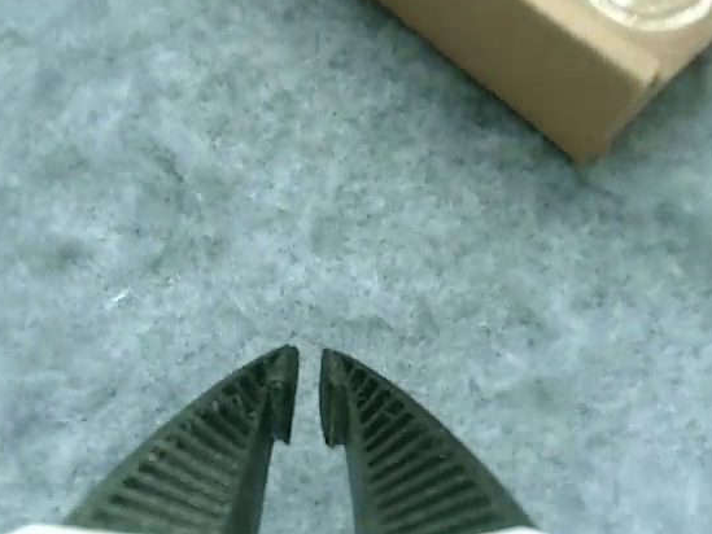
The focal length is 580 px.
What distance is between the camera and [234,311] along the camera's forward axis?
15.0cm

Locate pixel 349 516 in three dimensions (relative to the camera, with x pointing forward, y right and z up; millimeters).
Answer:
(139, -2, -58)

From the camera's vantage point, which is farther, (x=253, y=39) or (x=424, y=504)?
(x=253, y=39)

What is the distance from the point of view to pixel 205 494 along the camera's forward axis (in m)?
0.085

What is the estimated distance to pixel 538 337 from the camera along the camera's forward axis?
0.466ft

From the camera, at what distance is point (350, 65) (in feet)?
0.526

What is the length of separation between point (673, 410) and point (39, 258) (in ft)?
0.537

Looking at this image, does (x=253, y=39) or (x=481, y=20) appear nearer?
(x=481, y=20)

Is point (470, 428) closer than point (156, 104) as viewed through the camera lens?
Yes

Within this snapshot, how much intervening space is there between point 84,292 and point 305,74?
8.3 centimetres

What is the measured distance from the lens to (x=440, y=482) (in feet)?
0.300

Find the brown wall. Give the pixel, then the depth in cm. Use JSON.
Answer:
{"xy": [505, 26], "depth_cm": 12.5}

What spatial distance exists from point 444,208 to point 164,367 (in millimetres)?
82

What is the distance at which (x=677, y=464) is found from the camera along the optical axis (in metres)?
0.135

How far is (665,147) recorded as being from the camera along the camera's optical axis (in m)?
0.149

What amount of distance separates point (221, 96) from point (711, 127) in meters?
0.129

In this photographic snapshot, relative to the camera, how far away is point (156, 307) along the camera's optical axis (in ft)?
0.500

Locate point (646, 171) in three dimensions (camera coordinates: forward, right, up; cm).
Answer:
(14.8, 7.3, 2.4)
